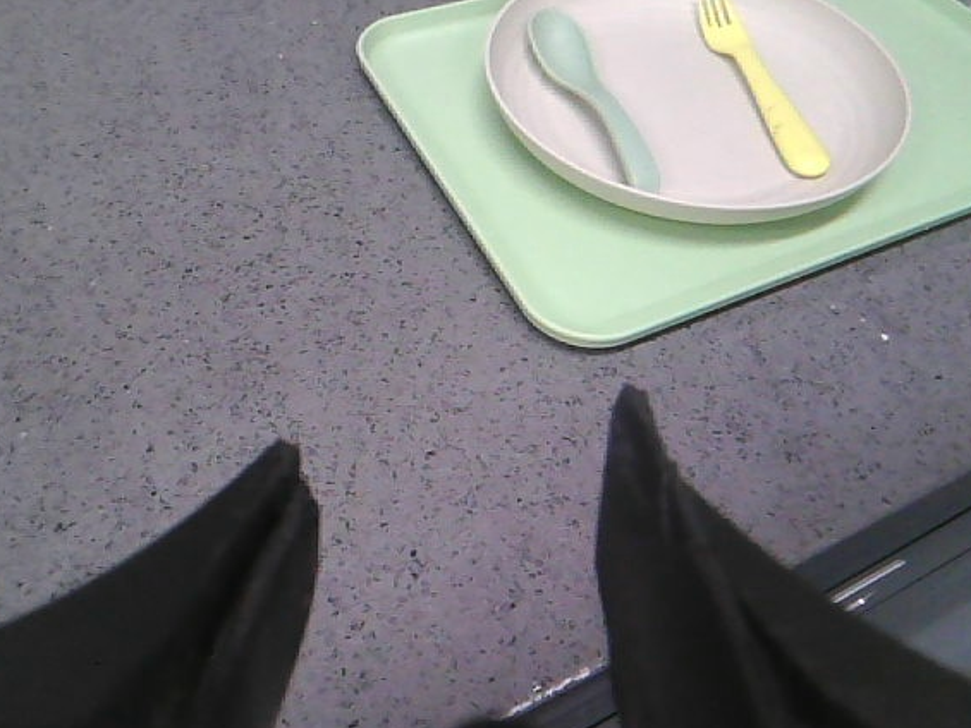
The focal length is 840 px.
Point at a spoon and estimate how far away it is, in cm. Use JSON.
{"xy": [559, 43], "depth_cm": 47.5}
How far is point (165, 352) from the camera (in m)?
0.35
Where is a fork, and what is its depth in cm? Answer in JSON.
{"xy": [806, 157], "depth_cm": 43.3}
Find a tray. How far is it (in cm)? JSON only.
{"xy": [600, 275], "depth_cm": 38.9}
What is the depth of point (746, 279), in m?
0.39
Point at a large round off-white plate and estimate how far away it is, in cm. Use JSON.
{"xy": [635, 6], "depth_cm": 52.1}
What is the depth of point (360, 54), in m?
0.47
